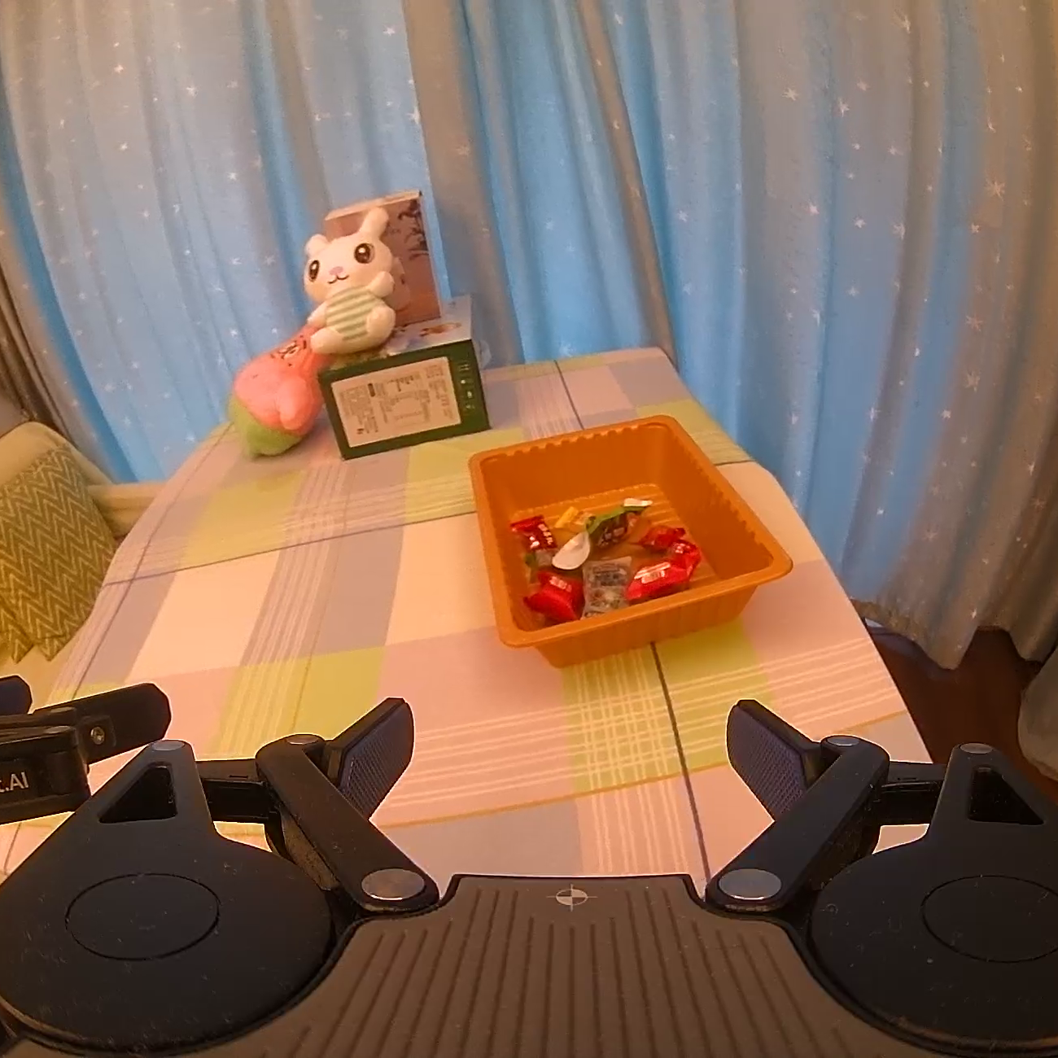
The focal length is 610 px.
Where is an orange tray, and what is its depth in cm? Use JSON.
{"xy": [655, 461], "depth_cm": 63.0}
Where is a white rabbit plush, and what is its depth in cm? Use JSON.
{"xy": [348, 273], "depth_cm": 66.7}
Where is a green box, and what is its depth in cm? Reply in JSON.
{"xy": [416, 395], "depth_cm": 73.3}
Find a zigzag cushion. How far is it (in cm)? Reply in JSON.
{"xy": [54, 519], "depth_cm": 105.1}
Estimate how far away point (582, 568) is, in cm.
51.8
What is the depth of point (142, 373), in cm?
117.6
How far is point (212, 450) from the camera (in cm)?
87.5
